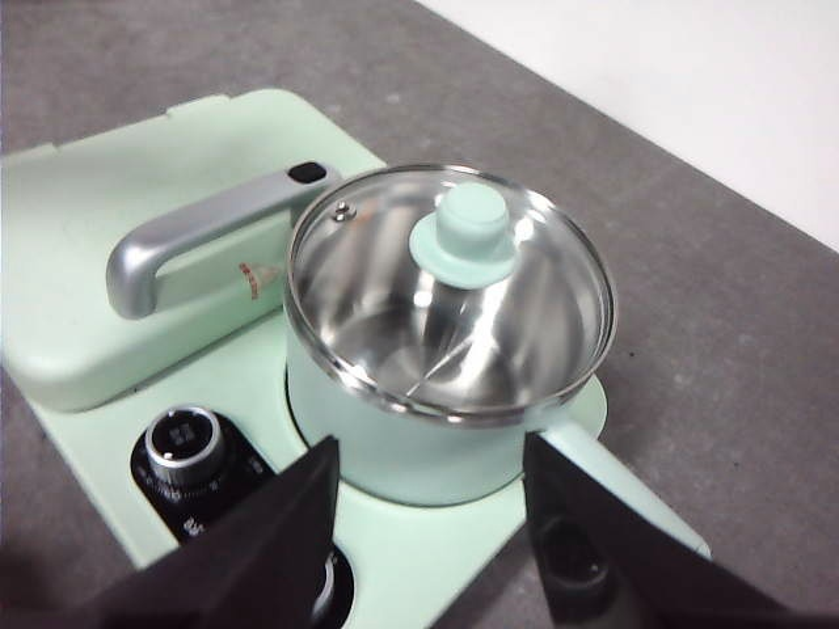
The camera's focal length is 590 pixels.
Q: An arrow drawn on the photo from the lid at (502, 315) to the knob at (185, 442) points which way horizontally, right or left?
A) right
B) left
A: B
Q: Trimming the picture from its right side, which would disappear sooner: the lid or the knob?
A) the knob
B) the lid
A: B
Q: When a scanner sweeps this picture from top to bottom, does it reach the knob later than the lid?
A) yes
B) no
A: A
